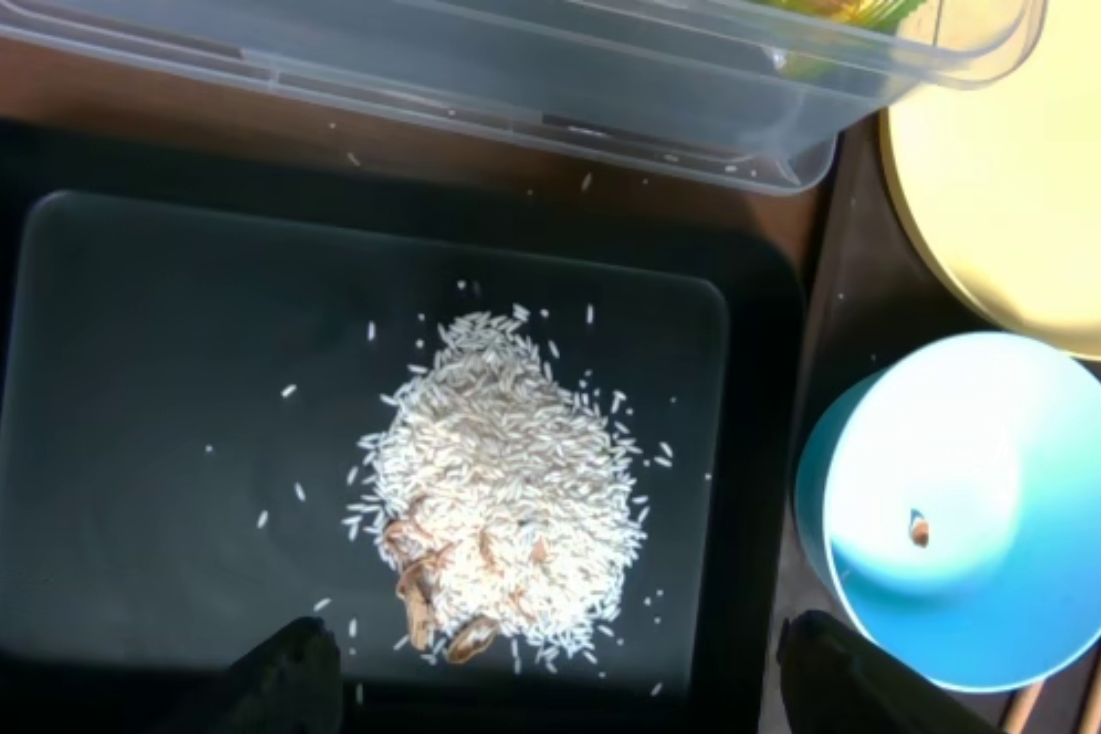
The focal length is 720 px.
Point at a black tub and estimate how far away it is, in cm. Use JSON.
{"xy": [133, 284], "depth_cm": 24.1}
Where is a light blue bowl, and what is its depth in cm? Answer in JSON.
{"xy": [978, 445], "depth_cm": 27.8}
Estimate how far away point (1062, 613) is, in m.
0.255
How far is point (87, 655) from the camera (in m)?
0.240
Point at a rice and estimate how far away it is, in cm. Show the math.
Location: (500, 456)
Edge pixels: (413, 376), (594, 630)
Size in pixels = √((594 - 413)² + (630 - 376)²) = 312 px
Physical size ≈ 11.4 cm
Depth = focal length × physical size / size in pixels = 720 × 11.4 / 312 = 26.3 cm
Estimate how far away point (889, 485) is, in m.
0.277
